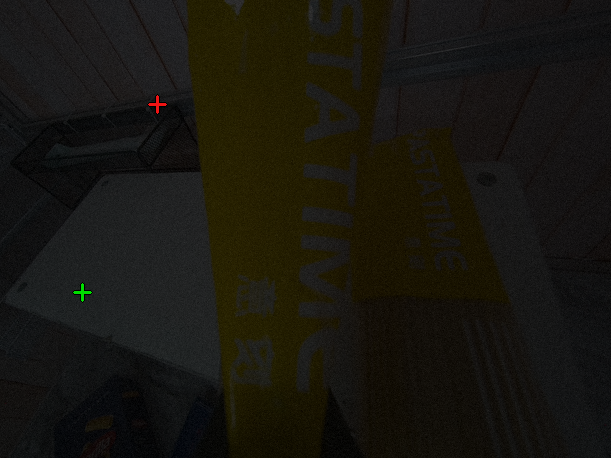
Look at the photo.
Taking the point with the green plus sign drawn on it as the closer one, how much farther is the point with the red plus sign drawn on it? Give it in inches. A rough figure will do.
Around 5 inches.

